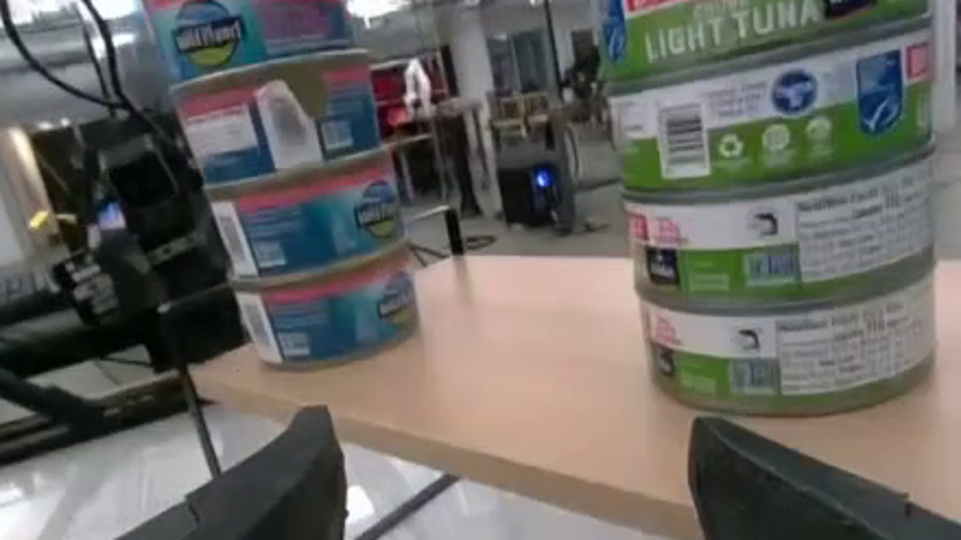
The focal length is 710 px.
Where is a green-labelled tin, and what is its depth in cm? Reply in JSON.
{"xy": [811, 110], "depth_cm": 16.4}
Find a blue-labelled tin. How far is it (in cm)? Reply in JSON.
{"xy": [278, 116], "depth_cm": 27.8}
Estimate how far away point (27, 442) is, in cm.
75.4
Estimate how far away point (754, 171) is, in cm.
17.3
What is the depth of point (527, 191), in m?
4.948
